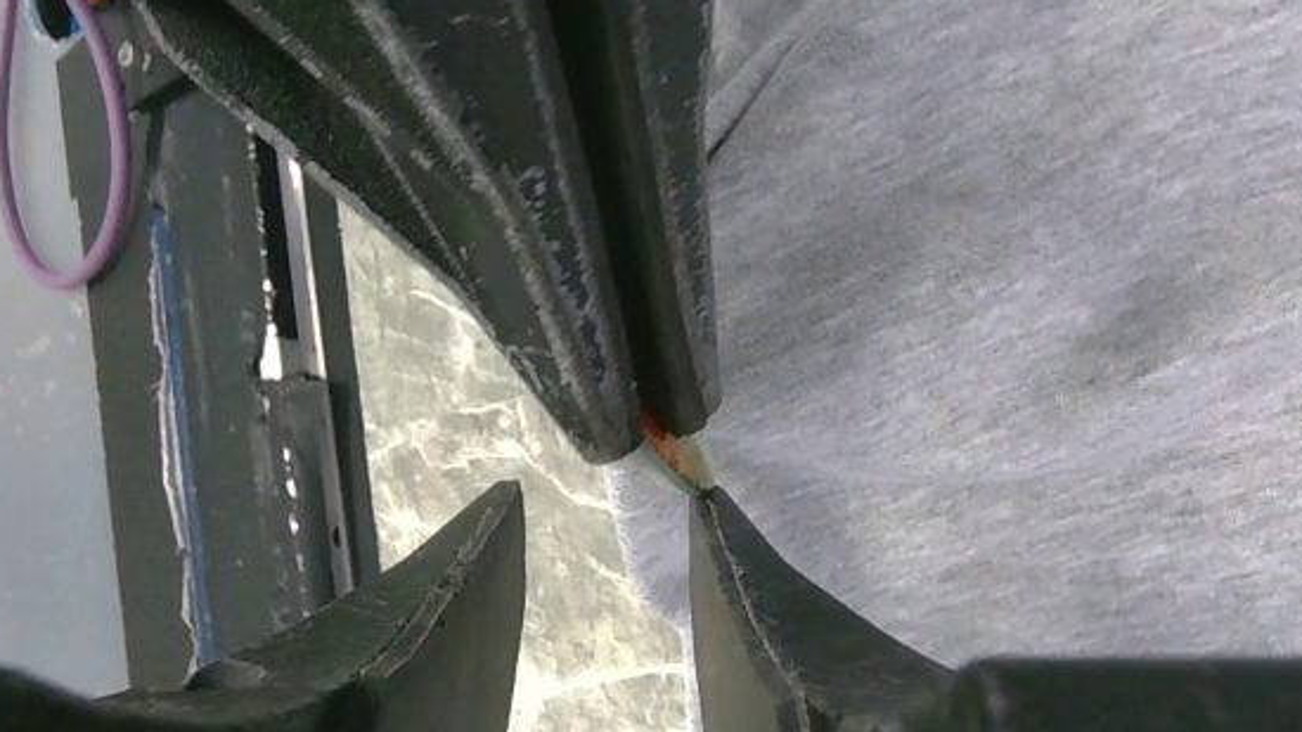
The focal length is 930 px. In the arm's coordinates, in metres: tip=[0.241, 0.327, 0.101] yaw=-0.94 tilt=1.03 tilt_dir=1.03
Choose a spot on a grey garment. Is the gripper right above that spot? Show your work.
Grey garment: at (1047, 84)
Where the gripper would land: (790, 482)
Offset right in the picture: about 0.055 m
Offset up in the picture: about 0.081 m
Picture right, in the arm's axes = (cos(yaw), sin(yaw)) = (cos(-0.94), sin(-0.94)) = (0.590, -0.808)
Picture up, in the arm's axes = (-sin(yaw), cos(yaw)) = (0.808, 0.590)
Move = offset right * picture right + offset up * picture up = 0.055 * (0.590, -0.808) + 0.081 * (0.808, 0.590) = (0.098, 0.003) m
New position = tip + move = (0.241, 0.327) + (0.098, 0.003) = (0.339, 0.330) m
Distance to move = sqrt(0.098^2 + 0.003^2) = 0.098 m
Lined up (within 0.02 m)? 0.098 >= 0.02, so no
